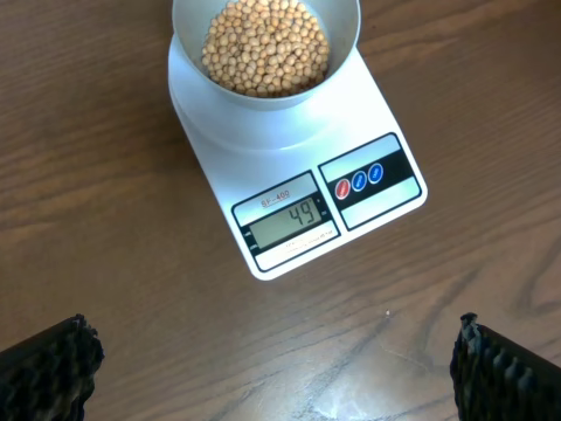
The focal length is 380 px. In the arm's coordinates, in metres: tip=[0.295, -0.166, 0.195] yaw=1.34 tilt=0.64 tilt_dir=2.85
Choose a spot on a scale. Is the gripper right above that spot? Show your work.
Scale: pixel (311, 168)
Spot straight below the gripper: (263, 302)
Offset right in the image: about 0.034 m
Offset up in the image: about 0.099 m
Image right, in the arm's axes = (cos(yaw), sin(yaw)) = (cos(1.34), sin(1.34)) = (0.229, 0.973)
Image up, in the arm's axes = (-sin(yaw), cos(yaw)) = (-0.973, 0.229)
Move = offset right * image right + offset up * image up = 0.034 * (0.229, 0.973) + 0.099 * (-0.973, 0.229) = (-0.089, 0.056) m
Target = tip + move = (0.295, -0.166) + (-0.089, 0.056) = (0.206, -0.110) m
Distance to move = sqrt((-0.089)^2 + 0.056^2) = 0.105 m
Lined up (within 0.02 m)? 0.105 >= 0.02, so no
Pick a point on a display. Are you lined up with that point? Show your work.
Display: pixel (297, 216)
Spot straight below the gripper: (263, 302)
Offset right in the image: about 0.023 m
Offset up in the image: about 0.063 m
Image right, in the arm's axes = (cos(yaw), sin(yaw)) = (cos(1.34), sin(1.34)) = (0.229, 0.973)
Image up, in the arm's axes = (-sin(yaw), cos(yaw)) = (-0.973, 0.229)
Move = offset right * image right + offset up * image up = 0.023 * (0.229, 0.973) + 0.063 * (-0.973, 0.229) = (-0.056, 0.037) m
Target = tip + move = (0.295, -0.166) + (-0.056, 0.037) = (0.239, -0.129) m
Distance to move = sqrt((-0.056)^2 + 0.037^2) = 0.067 m
Lined up (within 0.02 m)? 0.067 >= 0.02, so no
